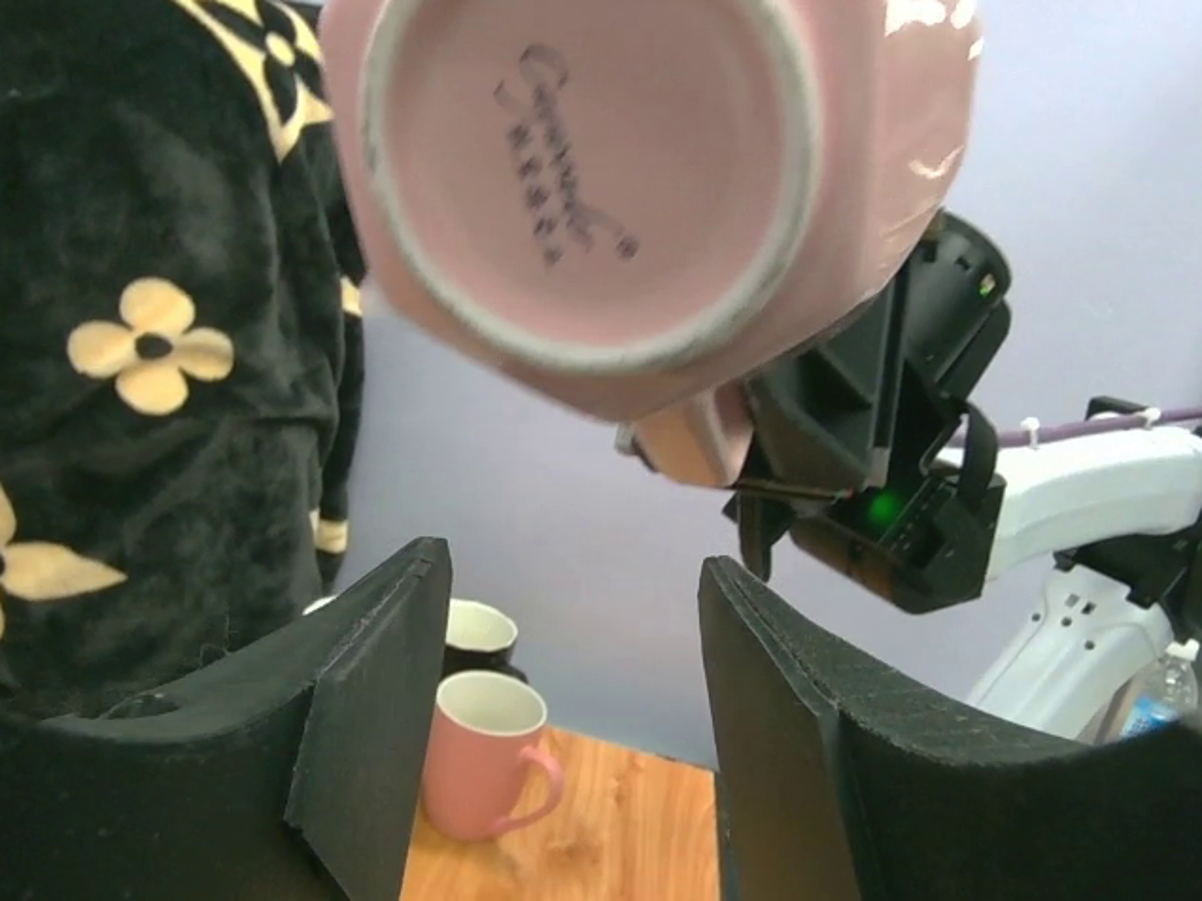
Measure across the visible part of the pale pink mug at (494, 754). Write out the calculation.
Physical span ≈ 11.8 cm
Edges: (494, 673), (494, 837)
Span in pixels = 837 − 673 = 164 px
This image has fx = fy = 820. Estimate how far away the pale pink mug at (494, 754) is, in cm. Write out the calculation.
Distance from the camera = focal length × physical span ÷ span in pixels = 820 × 11.8 ÷ 164 = 59.0 cm
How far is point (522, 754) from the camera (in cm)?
57.6
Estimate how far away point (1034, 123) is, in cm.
68.6
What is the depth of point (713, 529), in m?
0.789
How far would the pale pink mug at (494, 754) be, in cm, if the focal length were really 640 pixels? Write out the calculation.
Distance from the camera = focal length × physical span ÷ span in pixels = 640 × 11.8 ÷ 164 = 46.0 cm
